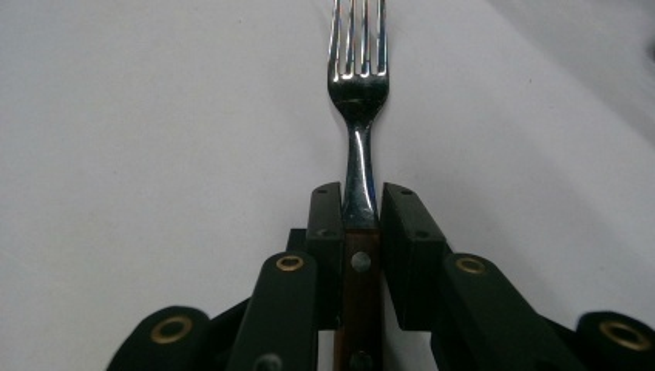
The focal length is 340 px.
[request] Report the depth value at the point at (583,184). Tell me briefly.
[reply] The depth of the point at (583,184) is 114 millimetres.
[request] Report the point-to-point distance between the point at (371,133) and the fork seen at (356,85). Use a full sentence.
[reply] The actual distance between the point at (371,133) and the fork seen at (356,85) is close to 17 millimetres.
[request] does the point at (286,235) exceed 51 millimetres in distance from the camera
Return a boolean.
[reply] True
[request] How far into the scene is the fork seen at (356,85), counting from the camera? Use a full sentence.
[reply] Measured from the camera, the fork seen at (356,85) is 114 millimetres away.
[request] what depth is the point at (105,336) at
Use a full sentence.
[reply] Measured from the camera, the point at (105,336) is 100 millimetres away.
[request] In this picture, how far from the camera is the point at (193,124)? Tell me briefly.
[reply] The point at (193,124) is at a depth of 128 millimetres.
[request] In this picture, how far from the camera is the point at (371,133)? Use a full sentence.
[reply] By my estimate, the point at (371,133) is 119 millimetres from the camera.
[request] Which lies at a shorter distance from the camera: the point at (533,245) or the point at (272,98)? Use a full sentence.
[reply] In the comparison between the point at (533,245) and the point at (272,98), the closer to the camera is the point at (533,245).
